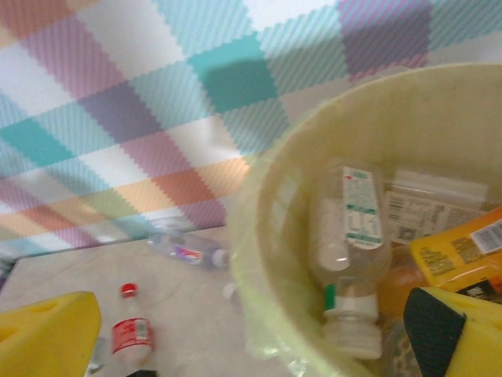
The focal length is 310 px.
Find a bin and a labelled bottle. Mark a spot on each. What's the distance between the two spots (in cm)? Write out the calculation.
Bin: pixel (436, 117), depth: about 29.3 cm
Labelled bottle: pixel (349, 254), depth: about 24.5 cm
Offset across the image: about 15.7 cm
Depth offset = 29.3 - 24.5 = 4.8 cm
Total distance = sqrt(offset across the image^2 + depth offset^2) = sqrt(15.7^2 + 4.8^2) = 16.4 cm
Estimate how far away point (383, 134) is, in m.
0.32
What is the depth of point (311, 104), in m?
0.40
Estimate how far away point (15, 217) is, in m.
0.67
